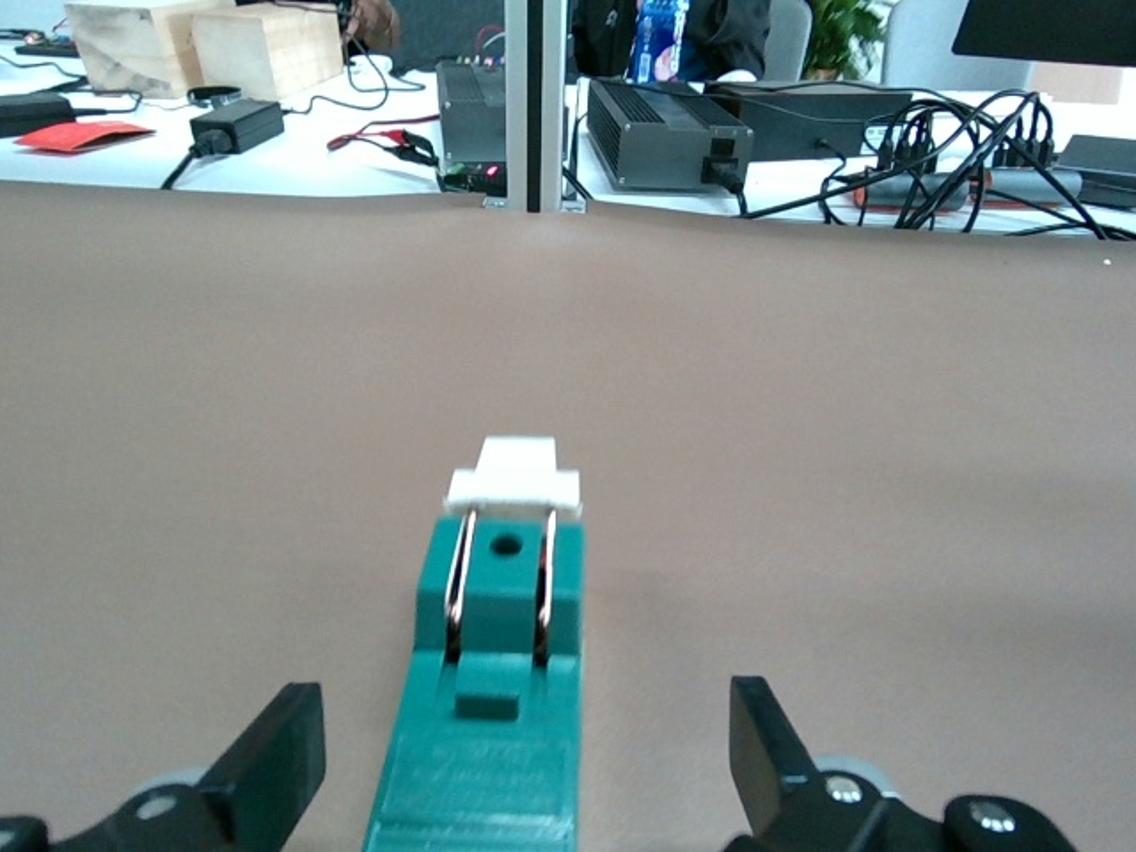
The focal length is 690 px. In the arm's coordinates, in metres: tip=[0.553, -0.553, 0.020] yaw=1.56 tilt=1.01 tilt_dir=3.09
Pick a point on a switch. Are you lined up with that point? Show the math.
Switch: pixel (489, 702)
Going straight down, the gripper lands at: (530, 693)
Error right in the picture ≈ -0.009 m
Error up in the picture ≈ -0.008 m
Picture right, in the arm's axes = (cos(yaw), sin(yaw)) = (cos(1.56), sin(1.56)) = (0.011, 1.000)
Picture up, in the arm's axes = (-sin(yaw), cos(yaw)) = (-1.000, 0.011)
Move = error right × picture right + error up × picture up = -0.009 × (0.011, 1.000) + (-0.008) × (-1.000, 0.011) = (0.008, -0.009) m
New position = tip + move = (0.553, -0.553) + (0.008, -0.009) = (0.561, -0.562) m
Distance to move = √(0.008² + (-0.009)²) = 0.012 m
Lined up (within 0.02 m)? 0.012 < 0.02, so yes
